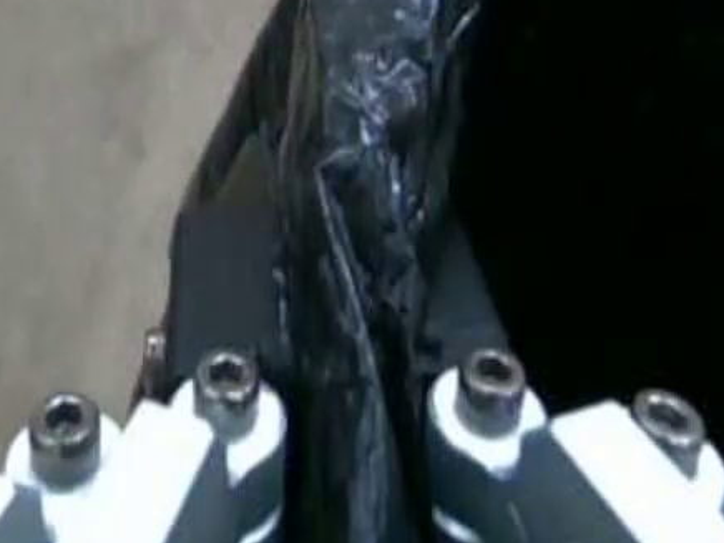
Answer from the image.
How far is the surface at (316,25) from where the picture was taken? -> 0.109 m.
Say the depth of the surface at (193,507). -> 0.078 m.
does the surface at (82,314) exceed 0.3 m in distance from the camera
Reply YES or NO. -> YES.
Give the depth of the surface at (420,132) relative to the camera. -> 0.107 m.
